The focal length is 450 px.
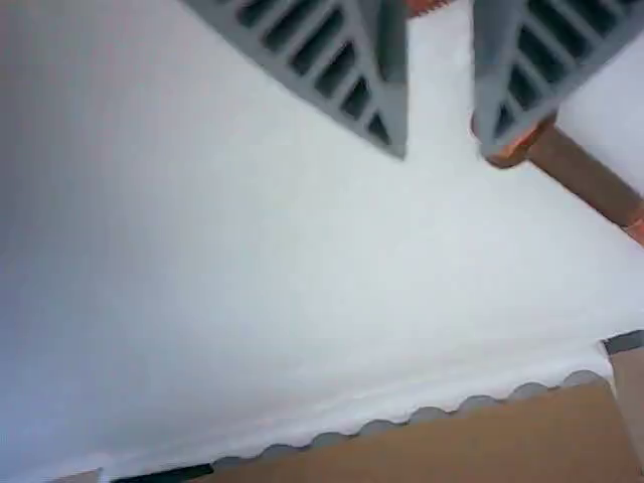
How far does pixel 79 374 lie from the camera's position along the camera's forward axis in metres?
0.204

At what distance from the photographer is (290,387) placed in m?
0.208

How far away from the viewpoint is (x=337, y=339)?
20.9cm

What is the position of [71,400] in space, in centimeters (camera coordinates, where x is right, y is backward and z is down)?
(-11.2, -20.4, 7.1)

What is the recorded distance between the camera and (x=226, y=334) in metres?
0.206

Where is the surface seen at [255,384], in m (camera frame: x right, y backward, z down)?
(-0.030, -0.207, 0.065)

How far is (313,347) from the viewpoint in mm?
210

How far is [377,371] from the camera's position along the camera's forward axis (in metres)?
0.210

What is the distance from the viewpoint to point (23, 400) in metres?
0.202

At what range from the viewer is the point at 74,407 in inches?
8.02
